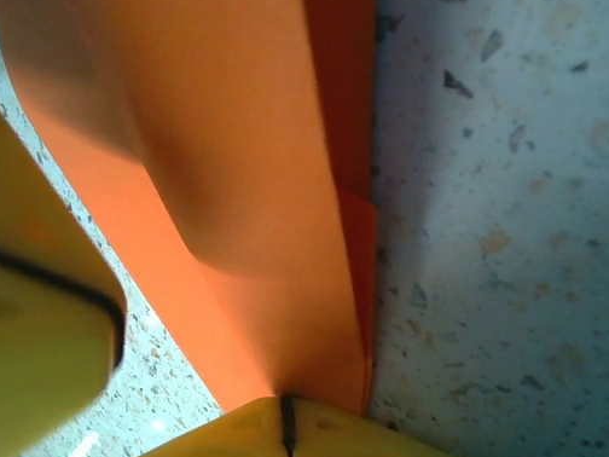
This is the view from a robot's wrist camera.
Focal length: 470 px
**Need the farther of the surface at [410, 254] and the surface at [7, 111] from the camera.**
The surface at [7, 111]

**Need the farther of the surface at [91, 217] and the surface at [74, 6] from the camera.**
The surface at [91, 217]

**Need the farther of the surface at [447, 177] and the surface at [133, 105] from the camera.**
The surface at [133, 105]

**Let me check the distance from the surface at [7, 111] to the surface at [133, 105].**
Approx. 6.0 cm

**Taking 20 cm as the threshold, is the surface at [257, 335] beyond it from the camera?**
No

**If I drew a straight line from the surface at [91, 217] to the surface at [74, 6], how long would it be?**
Approx. 4.8 cm

